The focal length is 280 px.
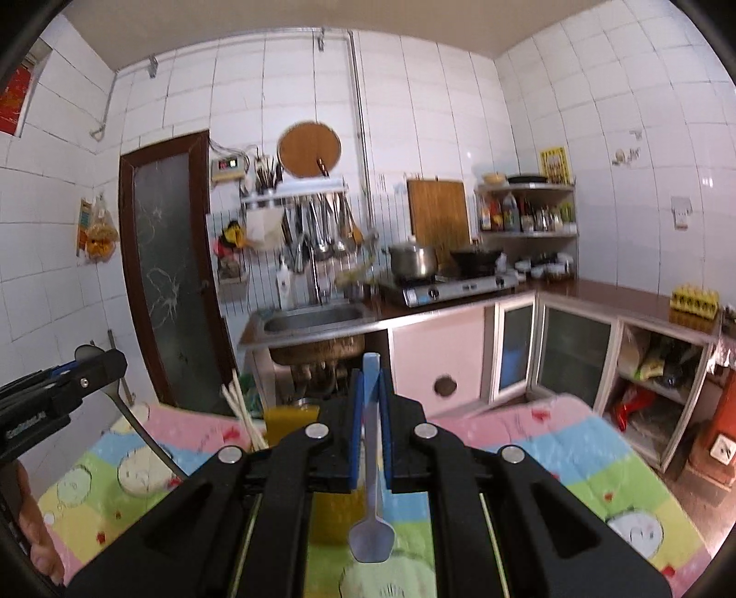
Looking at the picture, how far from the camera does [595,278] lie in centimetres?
145.4

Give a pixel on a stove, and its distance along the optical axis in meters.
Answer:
(456, 288), 1.310 meters

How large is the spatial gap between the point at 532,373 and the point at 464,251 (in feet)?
2.782

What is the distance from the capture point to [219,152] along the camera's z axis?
51.13 inches

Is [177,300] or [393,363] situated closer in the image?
[393,363]

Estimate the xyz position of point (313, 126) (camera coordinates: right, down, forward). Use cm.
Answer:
(-32.9, -102.9, 141.0)

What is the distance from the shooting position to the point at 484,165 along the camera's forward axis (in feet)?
5.959

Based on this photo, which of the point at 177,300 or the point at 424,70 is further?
the point at 424,70

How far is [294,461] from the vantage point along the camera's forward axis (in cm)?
6.3

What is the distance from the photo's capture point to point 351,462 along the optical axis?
67 millimetres

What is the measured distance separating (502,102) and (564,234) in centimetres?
129.2

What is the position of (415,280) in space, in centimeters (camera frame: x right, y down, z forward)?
(22.8, -10.4, 138.6)

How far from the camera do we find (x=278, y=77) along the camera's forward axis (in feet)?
4.230

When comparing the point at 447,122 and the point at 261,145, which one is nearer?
the point at 261,145

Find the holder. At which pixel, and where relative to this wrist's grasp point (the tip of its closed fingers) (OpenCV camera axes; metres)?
(290, 421), offset (-0.090, 0.098, 0.162)

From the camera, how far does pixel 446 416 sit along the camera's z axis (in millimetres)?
1423

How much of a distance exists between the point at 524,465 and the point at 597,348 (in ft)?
4.766

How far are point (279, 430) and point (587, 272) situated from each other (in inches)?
80.20

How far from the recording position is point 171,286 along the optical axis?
137.9 centimetres
